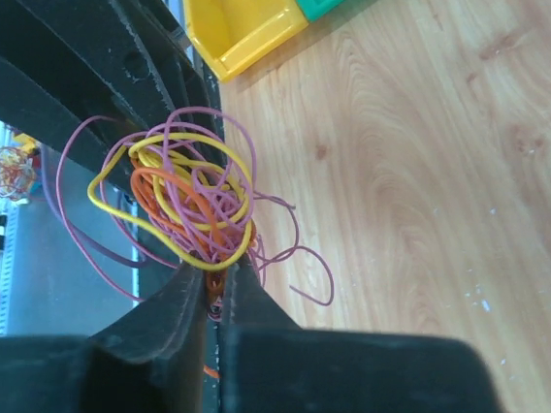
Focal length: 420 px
Point (77, 145) has a depth from the camera of 15 centimeters.
Between point (396, 290) and point (93, 211), the object deeper in the scene is point (93, 211).
The estimated depth of point (409, 263) from the camera is 35 centimeters.
The Euclidean distance from point (396, 290) to point (465, 290) measures 5 centimeters.
The z-distance from the camera to point (465, 290) is 33 centimeters.
The estimated distance from point (523, 15) to point (456, 153) is 12 centimeters.
The depth of point (456, 153) is 36 centimeters.
